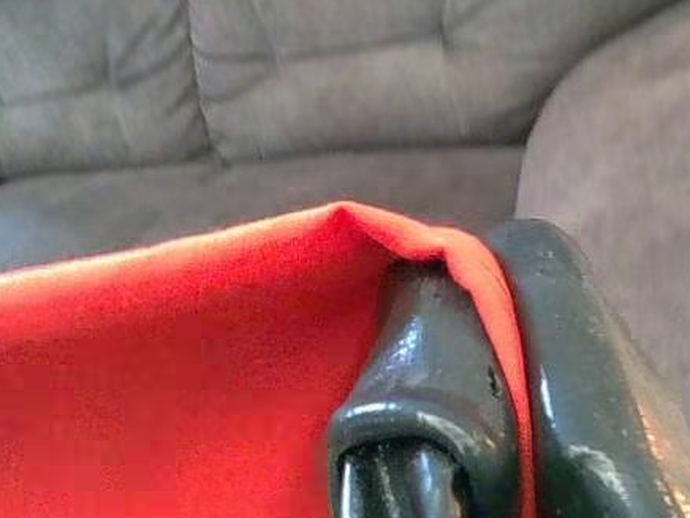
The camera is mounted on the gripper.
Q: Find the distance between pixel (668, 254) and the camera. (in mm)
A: About 347mm.
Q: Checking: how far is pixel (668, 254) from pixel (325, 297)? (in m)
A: About 0.324m.
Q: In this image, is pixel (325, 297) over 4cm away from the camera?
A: Yes.
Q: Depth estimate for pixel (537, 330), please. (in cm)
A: About 6.3cm.
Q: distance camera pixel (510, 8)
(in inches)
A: About 25.5in.
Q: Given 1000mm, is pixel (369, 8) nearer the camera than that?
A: Yes.
